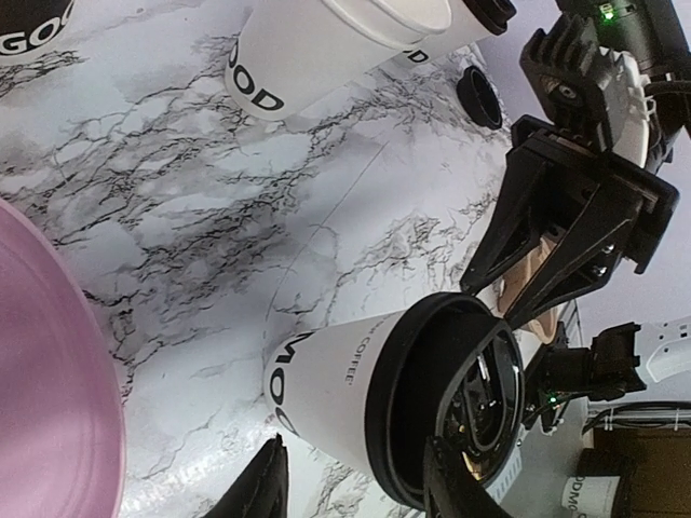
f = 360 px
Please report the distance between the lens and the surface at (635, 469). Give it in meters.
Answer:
0.474 m, roughly.
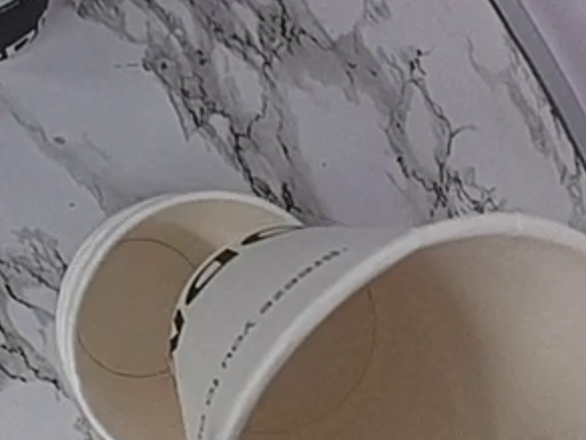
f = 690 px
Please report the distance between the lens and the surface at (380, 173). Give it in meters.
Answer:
0.387 m, roughly.
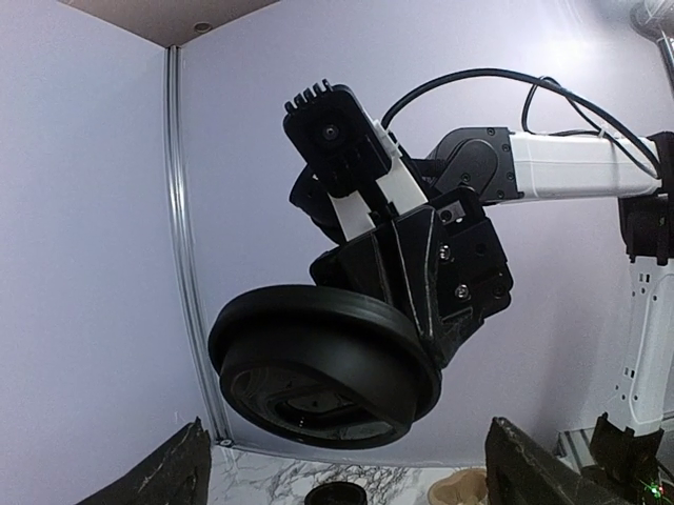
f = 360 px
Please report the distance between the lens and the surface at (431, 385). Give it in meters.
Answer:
0.107 m, roughly.
